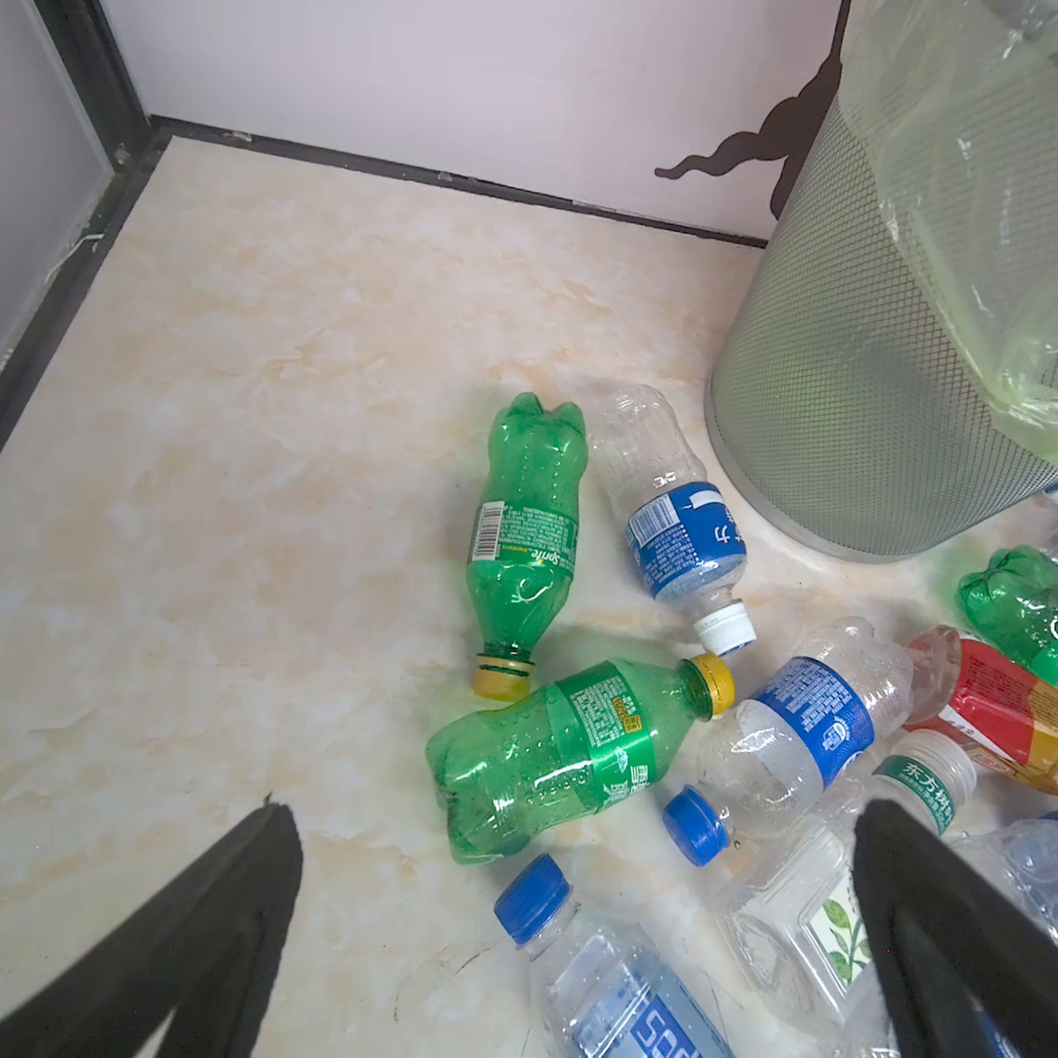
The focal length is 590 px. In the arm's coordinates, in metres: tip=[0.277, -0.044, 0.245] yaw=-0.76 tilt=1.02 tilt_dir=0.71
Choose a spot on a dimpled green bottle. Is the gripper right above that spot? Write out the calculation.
Dimpled green bottle: at (566, 750)
Spot straight below the gripper: (489, 874)
Error right in the picture: about 0.029 m
Error up in the picture: about 0.046 m
Picture right, in the arm's axes = (cos(yaw), sin(yaw)) = (cos(-0.76), sin(-0.76)) = (0.725, -0.689)
Picture up, in the arm's axes = (-sin(yaw), cos(yaw)) = (0.689, 0.725)
Move = error right * picture right + error up * picture up = 0.029 * (0.725, -0.689) + 0.046 * (0.689, 0.725) = (0.053, 0.013) m
New position = tip + move = (0.277, -0.044) + (0.053, 0.013) = (0.330, -0.031) m
Length of the move = sqrt(0.053^2 + 0.013^2) = 0.055 m
Lined up (within 0.02 m)? 0.055 >= 0.02, so no
